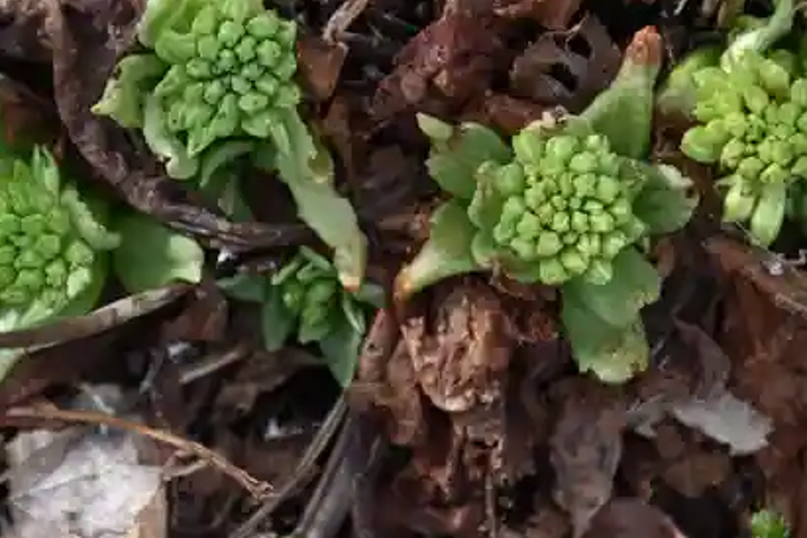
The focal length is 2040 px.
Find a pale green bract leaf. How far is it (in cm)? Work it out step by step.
Location: (326, 215)
Edges: (279, 150), (362, 281)
Span in the image = sqrt((362 - 279)**2 + (281 - 150)**2) = 155 px
Real span ~ 3.7 cm
Depth = focal length * real span / span in the image = 2040 * 3.7 / 155 = 48.7 cm
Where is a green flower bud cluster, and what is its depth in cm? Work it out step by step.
Location: (566, 207)
Edges: (529, 128), (601, 283)
Span in the image = sqrt((601 - 529)**2 + (283 - 128)**2) = 171 px
Real span ~ 3.9 cm
Depth = focal length * real span / span in the image = 2040 * 3.9 / 171 = 46.5 cm
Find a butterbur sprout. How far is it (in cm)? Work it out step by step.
Location: (564, 211)
Edges: (576, 360), (643, 30)
Span in the image = sqrt((643 - 576)**2 + (360 - 30)**2) = 337 px
Real span ~ 7.7 cm
Depth = focal length * real span / span in the image = 2040 * 7.7 / 337 = 46.6 cm
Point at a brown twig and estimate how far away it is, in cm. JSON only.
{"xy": [46, 330], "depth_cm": 48.9}
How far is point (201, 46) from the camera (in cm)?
46.3
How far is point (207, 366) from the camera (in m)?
0.509
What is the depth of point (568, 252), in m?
0.461
